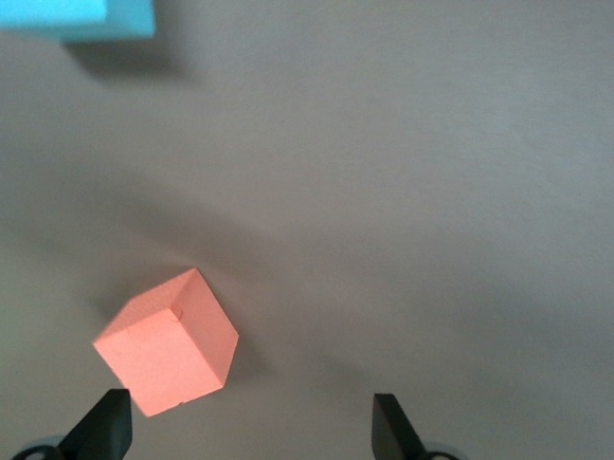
From the pink block at [167, 346], is the gripper toward the left or right edge of the image? -> right
with the blue block at [61, 20] stationary, does the gripper need to move left to line up with it? -> yes
On the screen, to get to the blue block at [61, 20], which vertical direction does the pink block at [167, 346] need to take? -> up
